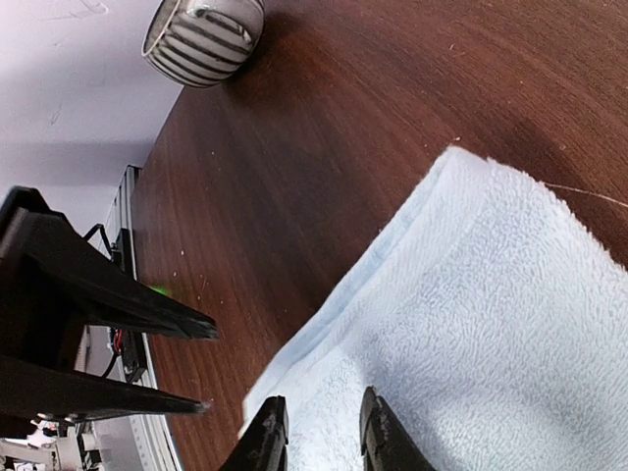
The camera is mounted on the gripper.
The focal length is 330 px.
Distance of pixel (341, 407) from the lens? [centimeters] 11.9 centimeters from the camera.
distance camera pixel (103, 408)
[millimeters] Around 82 millimeters.
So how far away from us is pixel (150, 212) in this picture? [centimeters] It's 34.4 centimeters away.
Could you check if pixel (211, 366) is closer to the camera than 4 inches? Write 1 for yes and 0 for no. 0
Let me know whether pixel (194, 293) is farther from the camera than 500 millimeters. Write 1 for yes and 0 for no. 0
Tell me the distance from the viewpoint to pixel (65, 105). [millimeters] 335 millimeters.
